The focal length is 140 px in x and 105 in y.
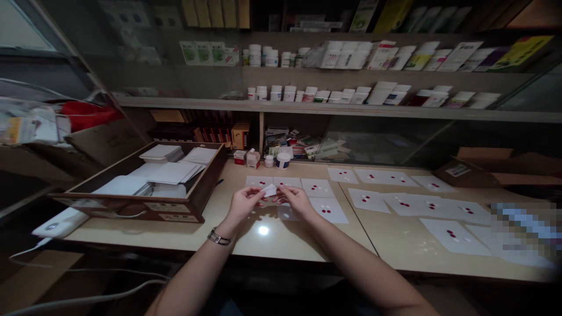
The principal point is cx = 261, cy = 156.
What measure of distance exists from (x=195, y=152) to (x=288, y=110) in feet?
1.32

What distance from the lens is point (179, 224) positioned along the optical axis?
1.221ft

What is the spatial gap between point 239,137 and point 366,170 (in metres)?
0.59

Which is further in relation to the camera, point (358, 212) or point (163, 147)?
point (163, 147)

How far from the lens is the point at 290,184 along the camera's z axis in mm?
508

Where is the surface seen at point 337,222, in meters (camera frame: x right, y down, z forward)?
(0.213, 0.245, 0.390)

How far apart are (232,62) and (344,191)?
667 millimetres

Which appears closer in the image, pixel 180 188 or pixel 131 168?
pixel 180 188

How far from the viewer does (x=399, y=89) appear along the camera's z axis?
15.89 inches

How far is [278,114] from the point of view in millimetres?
807

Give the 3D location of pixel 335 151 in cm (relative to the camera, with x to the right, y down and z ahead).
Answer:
(32.9, -3.4, 62.2)

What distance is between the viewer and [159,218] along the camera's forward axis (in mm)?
370

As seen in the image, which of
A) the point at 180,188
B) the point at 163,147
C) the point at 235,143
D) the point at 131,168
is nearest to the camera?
the point at 180,188

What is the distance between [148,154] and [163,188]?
19.9cm

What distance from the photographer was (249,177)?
1.752 ft

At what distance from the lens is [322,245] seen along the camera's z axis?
0.30 m

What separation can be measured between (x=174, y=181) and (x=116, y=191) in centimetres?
14.3

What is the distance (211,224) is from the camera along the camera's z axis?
0.37 m

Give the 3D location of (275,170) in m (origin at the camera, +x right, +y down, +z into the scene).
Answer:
(0.058, 0.073, 0.580)

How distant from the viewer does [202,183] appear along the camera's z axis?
38.3cm

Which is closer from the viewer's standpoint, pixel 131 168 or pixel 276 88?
pixel 276 88

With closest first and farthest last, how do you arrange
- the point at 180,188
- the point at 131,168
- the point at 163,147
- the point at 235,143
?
the point at 180,188
the point at 131,168
the point at 163,147
the point at 235,143

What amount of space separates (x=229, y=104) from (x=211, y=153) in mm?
243
